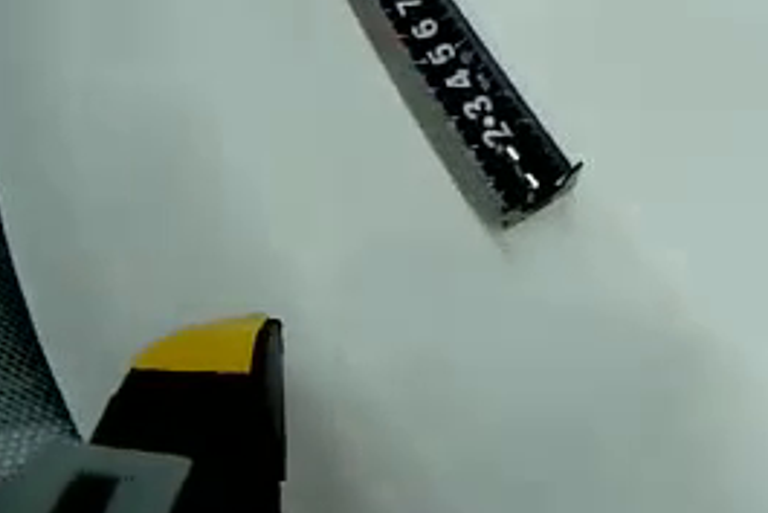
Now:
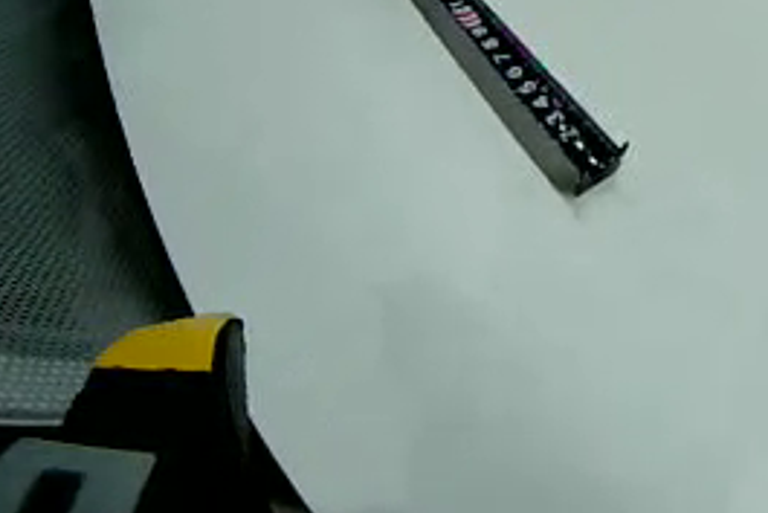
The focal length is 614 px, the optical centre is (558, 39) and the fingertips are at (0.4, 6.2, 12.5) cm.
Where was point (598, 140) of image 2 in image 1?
[542, 149]
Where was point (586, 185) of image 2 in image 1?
[521, 210]
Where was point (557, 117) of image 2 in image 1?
[482, 105]
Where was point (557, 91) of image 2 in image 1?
[485, 63]
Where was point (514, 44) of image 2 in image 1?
out of view
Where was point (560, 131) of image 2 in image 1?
[485, 129]
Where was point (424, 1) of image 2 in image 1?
out of view
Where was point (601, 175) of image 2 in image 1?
[543, 199]
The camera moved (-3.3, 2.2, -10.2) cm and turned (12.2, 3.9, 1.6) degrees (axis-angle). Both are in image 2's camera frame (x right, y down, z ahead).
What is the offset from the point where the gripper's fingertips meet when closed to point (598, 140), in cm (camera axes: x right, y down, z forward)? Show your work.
In image 1: (542, 149)
Lens distortion: small
Corrected for the turn = (542, 149) rotated by (-12.2, -3.9, -1.6) degrees = (503, 293)
Disparity in y = 293 - 140 = 153 px
Pixels from centre = 293 - 39 = 254 px
Depth = (focal length * move down - pixels from centre * move ahead) / disparity = (614 * 2.2 - 254 * (-10.2)) / 153 = (1350.8 - (-2590.8)) / 153 = 3941.6 / 153 = 25.8 cm
Right of the camera = (x - centre x) * depth / focal length = (598 - 558) * 25.8 / 614 = 1.7 cm
Down from the camera = (y - centre y) * depth / focal length = (140 - 39) * 25.8 / 614 = 4.2 cm
From the fingertips = (right, down, depth) - fingertips = (1.7, 4.2, 25.8) - (0.4, 6.2, 12.5) = (1.3, -2.0, 13.3) cm
Is that point where the fingertips would close? no
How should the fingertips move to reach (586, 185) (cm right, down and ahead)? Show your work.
In image 1: (521, 210)
Lens distortion: small
Corrected for the turn = (521, 210) rotated by (-12.2, -3.9, -1.6) degrees = (481, 366)
Disparity in y = 366 - 185 = 181 px
Pixels from centre = 366 - 39 = 327 px
Depth = (focal length * move down - pixels from centre * move ahead) / disparity = (614 * 2.2 - 327 * (-10.2)) / 181 = (1350.8 - (-3335.4)) / 181 = 4686.2 / 181 = 25.9 cm
Right of the camera = (x - centre x) * depth / focal length = (586 - 558) * 25.9 / 614 = 1.2 cm
Down from the camera = (y - centre y) * depth / focal length = (185 - 39) * 25.9 / 614 = 6.2 cm
From the fingertips = (right, down, depth) - fingertips = (1.2, 6.2, 25.9) - (0.4, 6.2, 12.5) = (0.8, 0.0, 13.4) cm
Is that point where the fingertips would close? no
